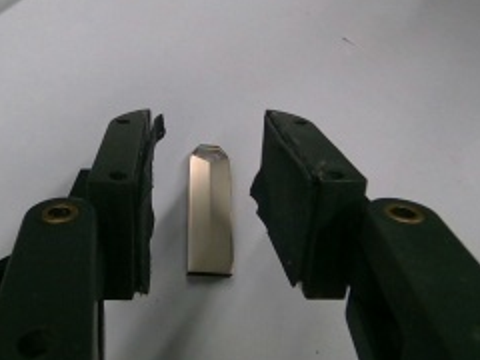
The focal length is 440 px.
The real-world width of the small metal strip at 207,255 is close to 0.012m.
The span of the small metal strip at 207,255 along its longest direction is 0.037m.
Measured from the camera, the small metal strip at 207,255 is 0.116m away.
